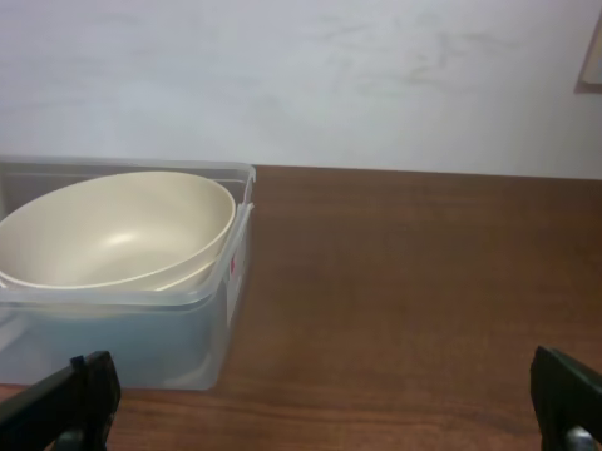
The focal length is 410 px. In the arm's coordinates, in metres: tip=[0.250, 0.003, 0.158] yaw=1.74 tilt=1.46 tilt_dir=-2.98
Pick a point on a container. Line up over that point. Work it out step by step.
Container: pixel (167, 338)
Going straight down, the gripper lands: below the picture
Gap right in the picture ≈ -0.086 m
Gap up in the picture ≈ 0.110 m
Picture right, in the arm's axes = (cos(yaw), sin(yaw)) = (cos(1.74), sin(1.74)) = (-0.168, 0.986)
Picture up, in the arm's axes = (-sin(yaw), cos(yaw)) = (-0.986, -0.168)
Move = gap right · picture right + gap up · picture up = -0.086 · (-0.168, 0.986) + 0.110 · (-0.986, -0.168) = (-0.094, -0.103) m
Goal = tip + move = (0.250, 0.003) + (-0.094, -0.103) = (0.156, -0.100) m
Distance to move = √((-0.094)² + (-0.103)²) = 0.139 m
Already lined up (within 0.02 m)? 0.139 ≥ 0.02, so no
